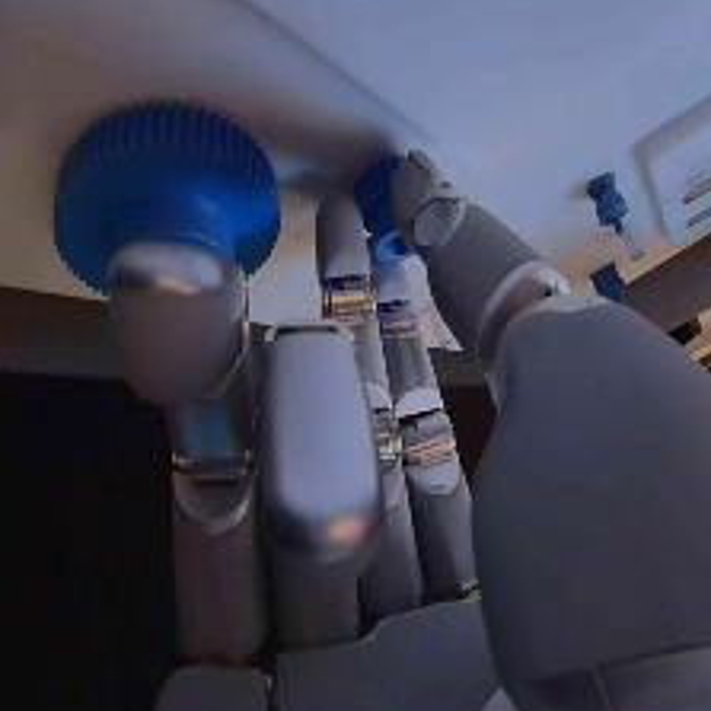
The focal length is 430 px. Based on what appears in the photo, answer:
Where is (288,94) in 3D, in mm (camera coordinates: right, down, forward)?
(-19, -50, 99)

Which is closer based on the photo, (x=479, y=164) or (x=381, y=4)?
(x=381, y=4)

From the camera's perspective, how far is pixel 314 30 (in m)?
0.077

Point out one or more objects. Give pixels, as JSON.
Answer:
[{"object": "blue knob", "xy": [167, 186]}]

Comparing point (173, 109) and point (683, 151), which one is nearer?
point (173, 109)

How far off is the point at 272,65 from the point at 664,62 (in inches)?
4.58

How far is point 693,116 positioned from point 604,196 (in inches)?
1.82

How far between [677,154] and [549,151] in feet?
0.199

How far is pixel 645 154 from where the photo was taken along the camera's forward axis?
0.451 feet

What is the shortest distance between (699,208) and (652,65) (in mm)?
125

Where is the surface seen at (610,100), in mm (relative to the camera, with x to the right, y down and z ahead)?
(77, -67, 111)

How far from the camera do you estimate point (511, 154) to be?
0.420ft

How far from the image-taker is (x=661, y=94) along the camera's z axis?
0.111m

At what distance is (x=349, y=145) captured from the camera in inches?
4.64

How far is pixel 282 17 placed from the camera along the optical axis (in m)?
0.074

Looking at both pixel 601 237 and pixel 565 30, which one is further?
pixel 601 237

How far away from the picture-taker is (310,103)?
10.3 cm

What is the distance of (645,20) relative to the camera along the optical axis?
8.1 cm
